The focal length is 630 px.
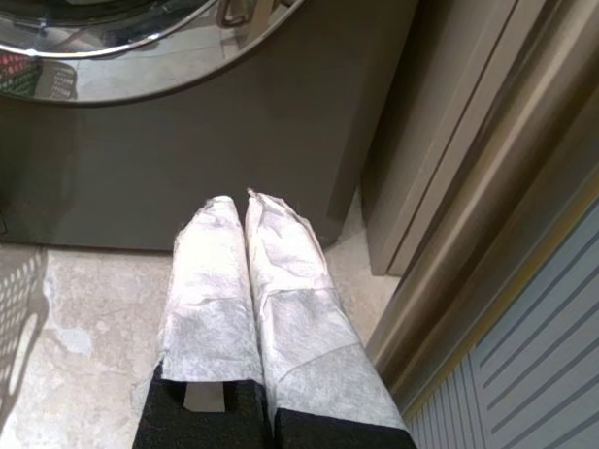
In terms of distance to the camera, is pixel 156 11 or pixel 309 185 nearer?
pixel 156 11

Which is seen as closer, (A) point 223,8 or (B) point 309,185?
(A) point 223,8

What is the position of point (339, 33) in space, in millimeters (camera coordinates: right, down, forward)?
(34, -176, 592)

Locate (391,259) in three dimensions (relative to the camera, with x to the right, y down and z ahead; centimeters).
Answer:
(12.1, 4.8, 88.5)

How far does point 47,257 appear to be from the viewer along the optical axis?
2.748ft

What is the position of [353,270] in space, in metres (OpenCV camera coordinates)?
(0.072, 0.065, 0.913)

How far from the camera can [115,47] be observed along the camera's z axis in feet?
1.812

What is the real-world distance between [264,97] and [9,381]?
0.462 metres

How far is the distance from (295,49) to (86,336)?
1.471 feet

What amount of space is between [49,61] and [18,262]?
1.226 feet

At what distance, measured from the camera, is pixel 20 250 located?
2.738ft

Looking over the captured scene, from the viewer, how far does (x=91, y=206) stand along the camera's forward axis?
769mm

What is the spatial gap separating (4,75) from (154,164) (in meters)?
0.198

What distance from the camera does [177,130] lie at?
2.196ft

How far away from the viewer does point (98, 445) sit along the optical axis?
27.27 inches

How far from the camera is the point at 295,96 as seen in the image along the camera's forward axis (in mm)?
650

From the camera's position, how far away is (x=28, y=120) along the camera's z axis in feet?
2.099

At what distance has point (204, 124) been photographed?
668 mm

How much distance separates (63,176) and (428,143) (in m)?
0.424

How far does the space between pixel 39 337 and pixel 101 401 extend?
123 mm
